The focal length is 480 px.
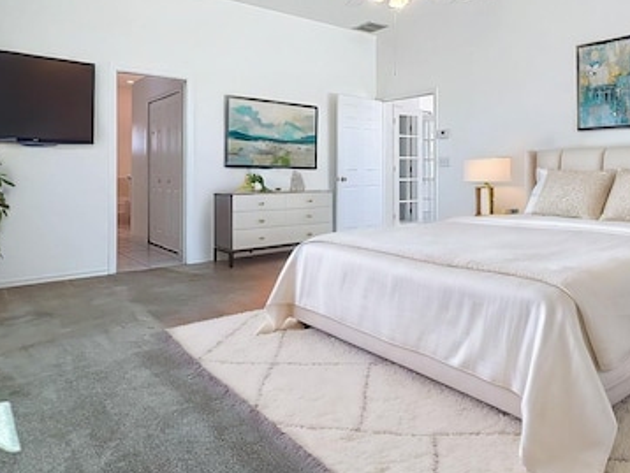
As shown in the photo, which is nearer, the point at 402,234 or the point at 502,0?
the point at 402,234

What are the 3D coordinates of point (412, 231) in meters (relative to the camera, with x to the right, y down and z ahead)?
(0.63, -0.05, 3.12)

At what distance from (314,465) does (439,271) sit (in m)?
0.95

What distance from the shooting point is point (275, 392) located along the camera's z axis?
2257 millimetres

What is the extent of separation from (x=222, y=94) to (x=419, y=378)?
3.92 metres

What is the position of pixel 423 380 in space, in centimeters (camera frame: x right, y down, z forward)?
(50, 66, 237)

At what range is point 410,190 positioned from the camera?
729 cm

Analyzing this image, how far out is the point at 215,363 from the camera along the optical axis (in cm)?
257

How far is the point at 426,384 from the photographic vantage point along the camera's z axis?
2337mm

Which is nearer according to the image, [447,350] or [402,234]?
[447,350]

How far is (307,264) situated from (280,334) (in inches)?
17.9

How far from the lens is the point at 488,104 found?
16.8 feet

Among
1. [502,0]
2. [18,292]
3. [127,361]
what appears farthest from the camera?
[502,0]

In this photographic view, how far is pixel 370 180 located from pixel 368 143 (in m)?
0.51

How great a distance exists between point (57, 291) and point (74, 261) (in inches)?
20.0

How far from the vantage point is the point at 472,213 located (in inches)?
213

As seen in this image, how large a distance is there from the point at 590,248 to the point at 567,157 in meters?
2.28

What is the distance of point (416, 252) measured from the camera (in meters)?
2.43

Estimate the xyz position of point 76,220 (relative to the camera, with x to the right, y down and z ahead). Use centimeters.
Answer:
(-223, -17, 439)

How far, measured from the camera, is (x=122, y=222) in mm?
8172

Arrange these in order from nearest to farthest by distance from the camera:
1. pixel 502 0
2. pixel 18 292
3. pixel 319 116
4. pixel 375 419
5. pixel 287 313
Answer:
pixel 375 419 < pixel 287 313 < pixel 18 292 < pixel 502 0 < pixel 319 116

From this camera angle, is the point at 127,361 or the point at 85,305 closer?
the point at 127,361

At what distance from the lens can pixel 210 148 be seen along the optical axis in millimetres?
5217
